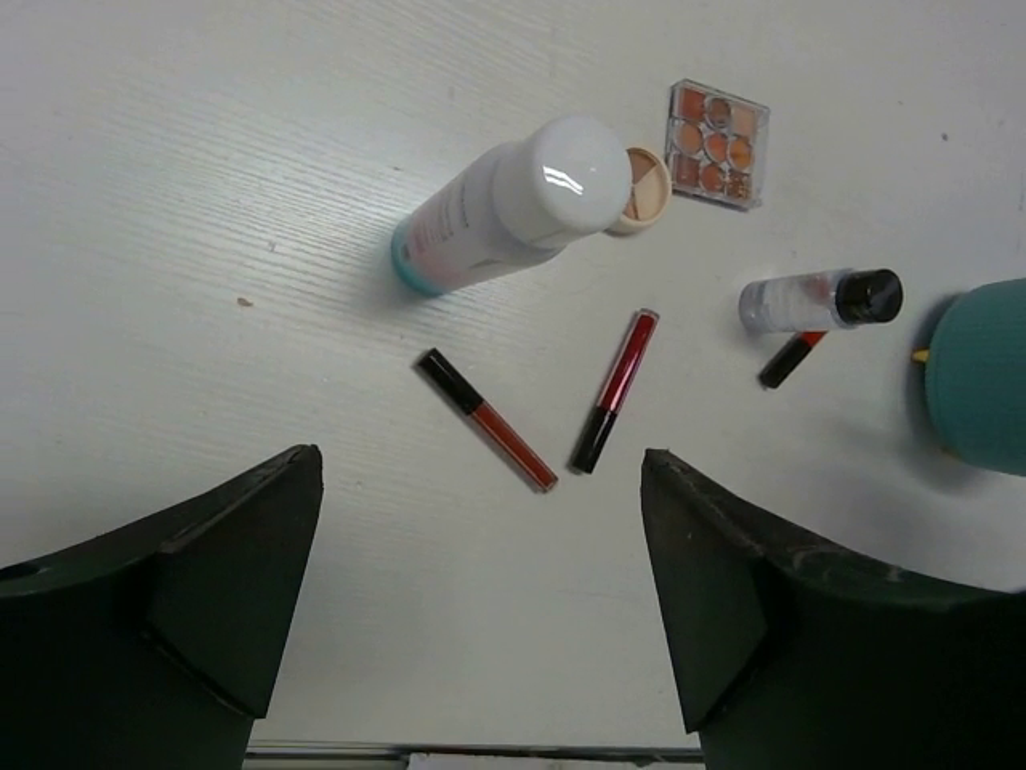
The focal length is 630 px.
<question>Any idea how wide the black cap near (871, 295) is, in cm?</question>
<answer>3.4</answer>
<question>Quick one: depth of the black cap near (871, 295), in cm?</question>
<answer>33.2</answer>
